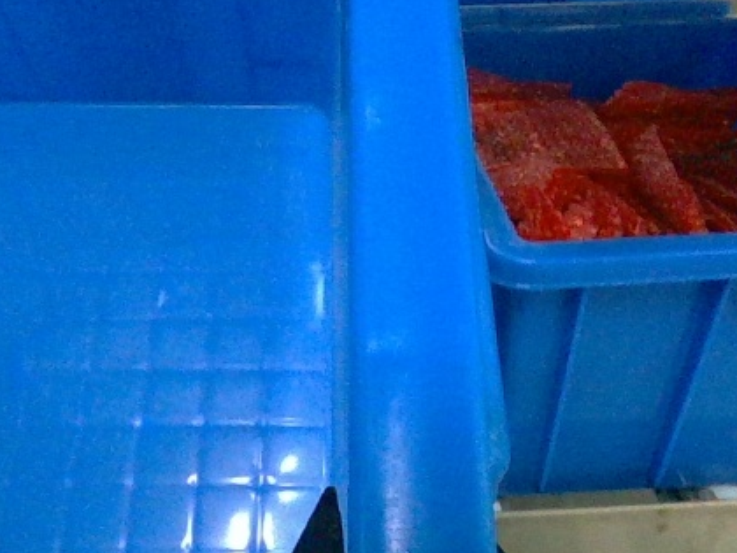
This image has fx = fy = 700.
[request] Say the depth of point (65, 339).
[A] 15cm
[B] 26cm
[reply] B
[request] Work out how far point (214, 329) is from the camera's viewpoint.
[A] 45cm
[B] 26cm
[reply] B
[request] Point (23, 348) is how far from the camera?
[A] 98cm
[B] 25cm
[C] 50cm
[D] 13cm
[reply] B
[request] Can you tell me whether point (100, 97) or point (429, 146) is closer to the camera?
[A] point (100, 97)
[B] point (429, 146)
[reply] B
